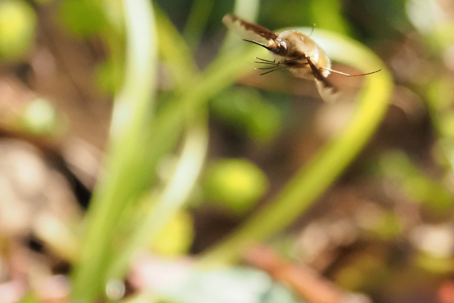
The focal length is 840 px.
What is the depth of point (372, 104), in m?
0.13
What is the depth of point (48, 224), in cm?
13.6
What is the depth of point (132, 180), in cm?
12.9
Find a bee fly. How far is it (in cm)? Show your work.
Location: (291, 53)
Opposite edges: (223, 18), (367, 75)
Span in pixels = √((367 - 223)² + (75 - 18)²) = 155 px
Actual span ≈ 1.7 cm
Depth = focal length · actual span / span in pixels = 840 · 1.7 / 155 = 9.2 cm
